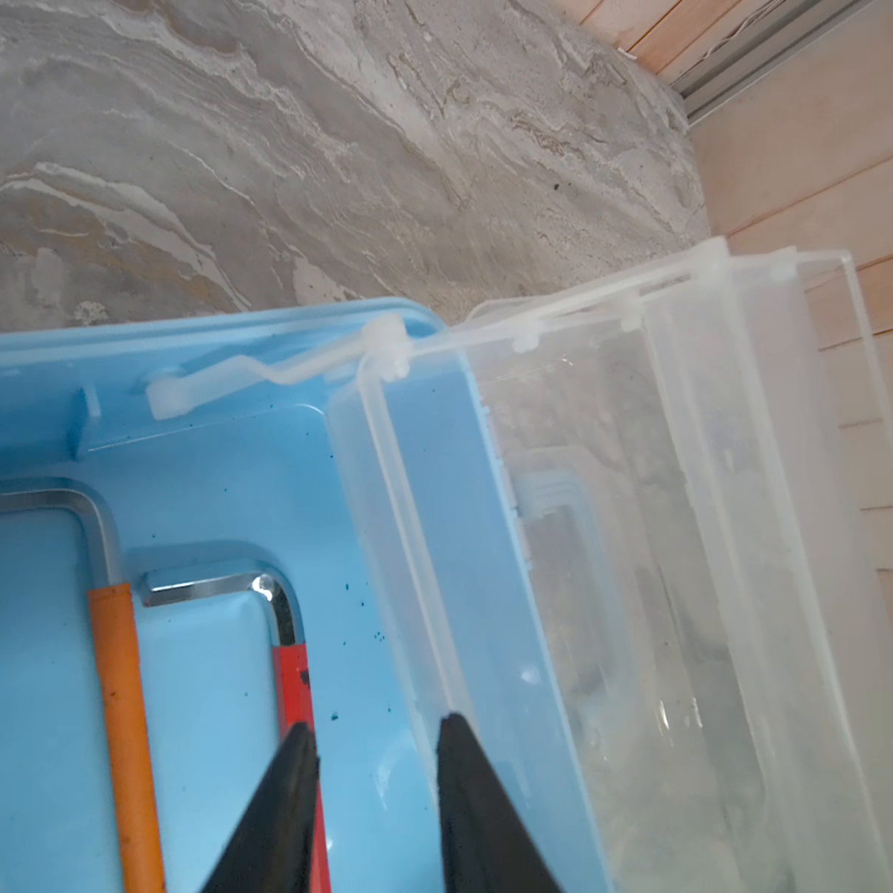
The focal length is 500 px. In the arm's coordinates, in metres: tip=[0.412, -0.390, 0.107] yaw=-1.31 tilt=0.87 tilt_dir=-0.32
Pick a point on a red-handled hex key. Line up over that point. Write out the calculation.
Red-handled hex key: at (292, 679)
Spot straight below the gripper: (226, 682)
Offset right in the image ≈ 0.020 m
Offset up in the image ≈ 0.000 m
Image right, in the arm's axes = (cos(yaw), sin(yaw)) = (cos(-1.31), sin(-1.31)) = (0.258, -0.966)
Image up, in the arm's axes = (-sin(yaw), cos(yaw)) = (0.966, 0.258)
Move = offset right * image right + offset up * image up = 0.020 * (0.258, -0.966) + 0.000 * (0.966, 0.258) = (0.005, -0.019) m
Goal = tip + move = (0.412, -0.390) + (0.005, -0.019) = (0.417, -0.409) m
Distance to move = sqrt(0.005^2 + (-0.019)^2) = 0.01965 m
Lined up already (within 0.02 m)? 0.01965 < 0.02, so yes
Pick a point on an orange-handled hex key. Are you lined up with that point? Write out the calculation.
Orange-handled hex key: at (120, 697)
Spot straight below the gripper: (226, 682)
Offset right in the image ≈ -0.032 m
Offset up in the image ≈ 0.000 m
Image right, in the arm's axes = (cos(yaw), sin(yaw)) = (cos(-1.31), sin(-1.31)) = (0.258, -0.966)
Image up, in the arm's axes = (-sin(yaw), cos(yaw)) = (0.966, 0.258)
Move = offset right * image right + offset up * image up = -0.032 * (0.258, -0.966) + 0.000 * (0.966, 0.258) = (-0.008, 0.031) m
Goal = tip + move = (0.412, -0.390) + (-0.008, 0.031) = (0.404, -0.359) m
Distance to move = sqrt((-0.008)^2 + 0.031^2) = 0.032 m
Lined up (within 0.02 m)? 0.032 >= 0.02, so no
